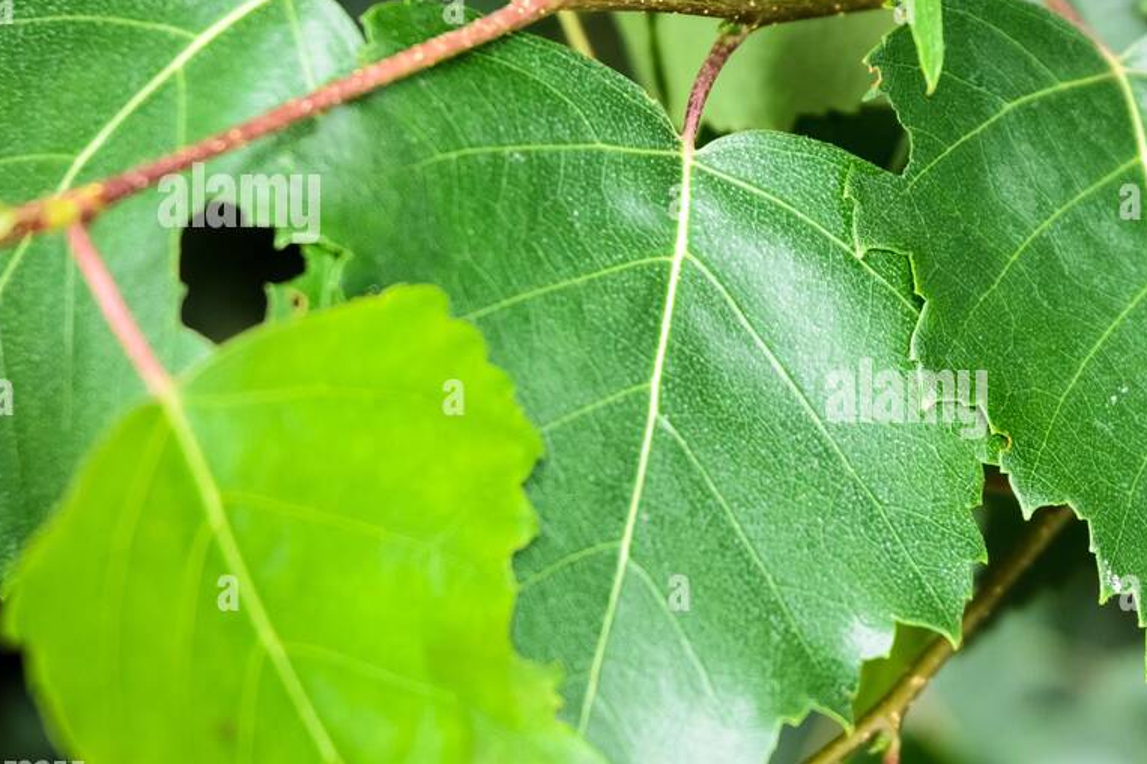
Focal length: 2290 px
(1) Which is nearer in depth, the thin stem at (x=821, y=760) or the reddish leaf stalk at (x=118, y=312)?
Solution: The reddish leaf stalk.
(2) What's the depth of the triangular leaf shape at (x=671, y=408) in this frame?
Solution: 14 centimetres.
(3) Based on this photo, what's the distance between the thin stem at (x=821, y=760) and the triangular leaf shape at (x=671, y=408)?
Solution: 3 centimetres.
